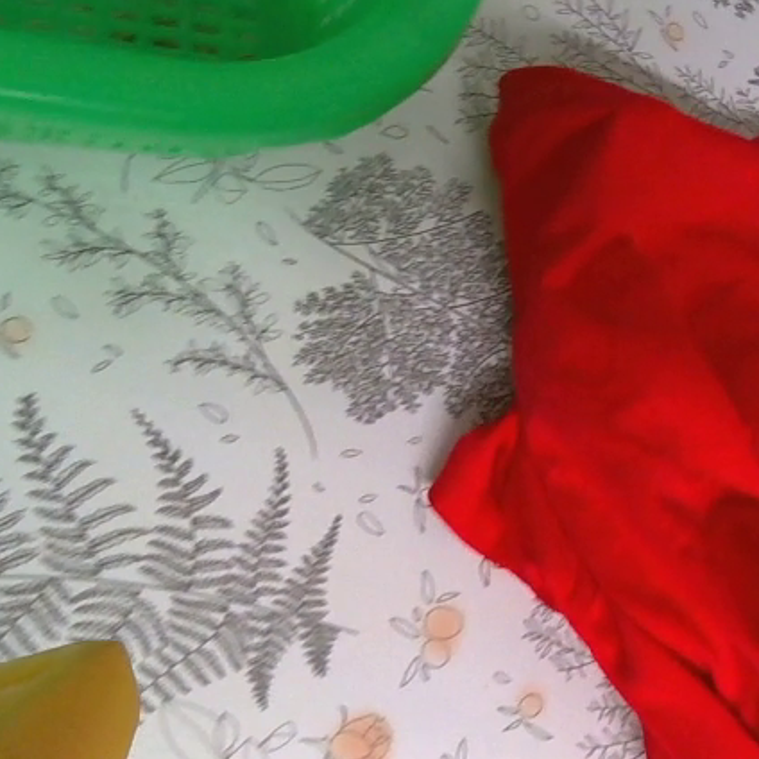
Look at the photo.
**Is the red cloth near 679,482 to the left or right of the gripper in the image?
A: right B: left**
A

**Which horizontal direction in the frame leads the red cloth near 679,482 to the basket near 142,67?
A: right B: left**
B

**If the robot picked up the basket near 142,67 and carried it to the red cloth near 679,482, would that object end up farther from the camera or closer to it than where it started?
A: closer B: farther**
B

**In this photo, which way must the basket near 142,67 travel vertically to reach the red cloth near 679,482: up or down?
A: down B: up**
A

